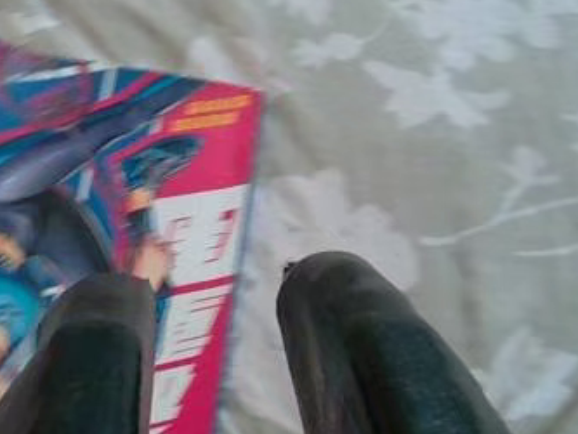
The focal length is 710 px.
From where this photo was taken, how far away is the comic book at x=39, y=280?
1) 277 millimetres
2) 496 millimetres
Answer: 1
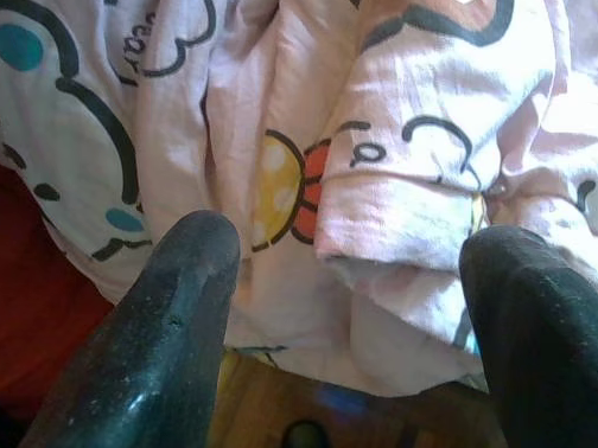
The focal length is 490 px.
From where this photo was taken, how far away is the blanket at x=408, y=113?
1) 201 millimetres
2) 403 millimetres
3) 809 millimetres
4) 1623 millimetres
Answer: 1
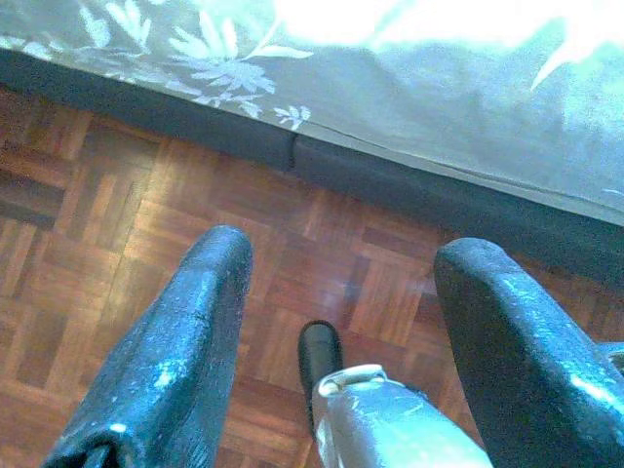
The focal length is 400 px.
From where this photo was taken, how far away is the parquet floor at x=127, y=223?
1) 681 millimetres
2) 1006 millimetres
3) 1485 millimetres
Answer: 1
